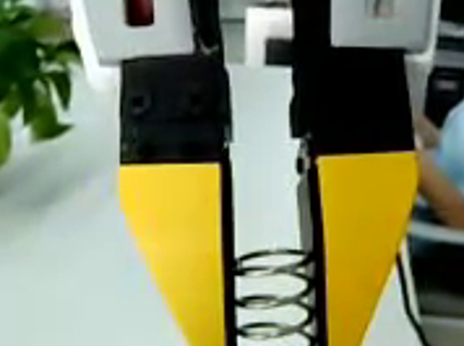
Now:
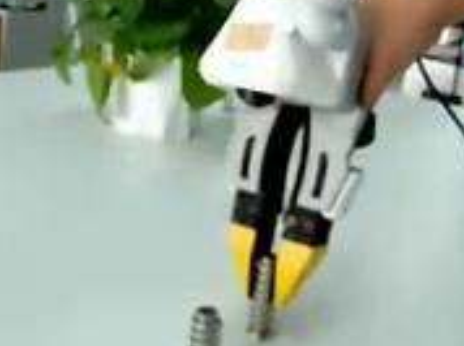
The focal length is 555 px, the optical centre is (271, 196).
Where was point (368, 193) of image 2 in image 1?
hidden
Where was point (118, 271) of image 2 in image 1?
out of view
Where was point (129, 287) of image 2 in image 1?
out of view
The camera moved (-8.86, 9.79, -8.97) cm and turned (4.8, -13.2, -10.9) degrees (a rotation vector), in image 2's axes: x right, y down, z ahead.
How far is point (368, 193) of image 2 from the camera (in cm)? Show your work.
In image 1: hidden, so can't triangulate
Estimated depth ~ 69.7 cm
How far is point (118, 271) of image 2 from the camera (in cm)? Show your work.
In image 1: out of view, so can't triangulate
Estimated depth ~ 40.4 cm
